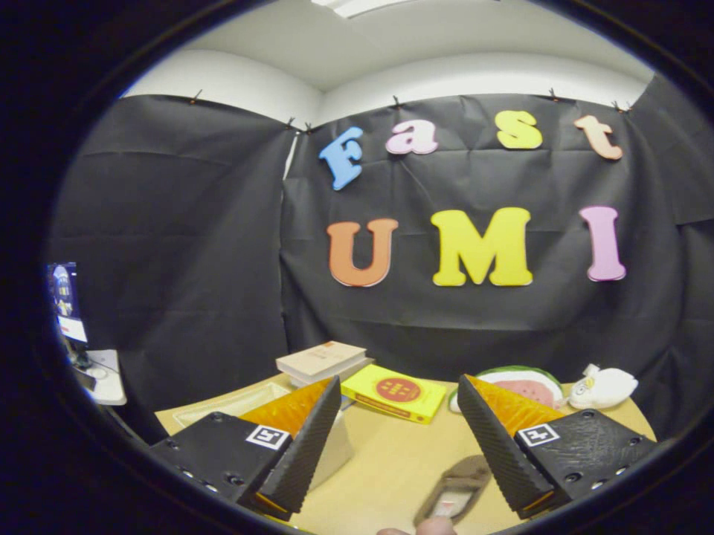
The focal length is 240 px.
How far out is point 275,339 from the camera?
3.824 feet

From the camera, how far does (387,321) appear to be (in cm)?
92.5

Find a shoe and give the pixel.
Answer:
(456, 487)

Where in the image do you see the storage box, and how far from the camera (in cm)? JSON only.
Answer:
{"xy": [251, 402], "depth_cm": 40.1}

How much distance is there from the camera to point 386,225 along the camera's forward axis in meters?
0.961

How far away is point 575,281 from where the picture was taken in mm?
552

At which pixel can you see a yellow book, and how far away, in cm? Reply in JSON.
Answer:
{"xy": [393, 392], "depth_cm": 55.7}

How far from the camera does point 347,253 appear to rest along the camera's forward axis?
1046mm

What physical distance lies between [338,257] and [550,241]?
0.859 metres

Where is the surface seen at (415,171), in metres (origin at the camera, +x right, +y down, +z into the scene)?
(0.221, -0.453, 0.885)

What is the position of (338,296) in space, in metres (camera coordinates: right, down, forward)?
(-0.087, 0.144, 1.060)

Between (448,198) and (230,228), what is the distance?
0.970m

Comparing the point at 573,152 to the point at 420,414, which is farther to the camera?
the point at 573,152

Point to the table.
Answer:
(390, 461)

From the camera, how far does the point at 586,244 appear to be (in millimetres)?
529

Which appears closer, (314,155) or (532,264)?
(532,264)

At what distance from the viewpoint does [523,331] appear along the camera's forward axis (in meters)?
0.640

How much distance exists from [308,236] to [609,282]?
1312 mm

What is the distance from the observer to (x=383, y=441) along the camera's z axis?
398mm

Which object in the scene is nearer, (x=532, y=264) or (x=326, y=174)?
(x=532, y=264)

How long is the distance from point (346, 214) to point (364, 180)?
0.637ft
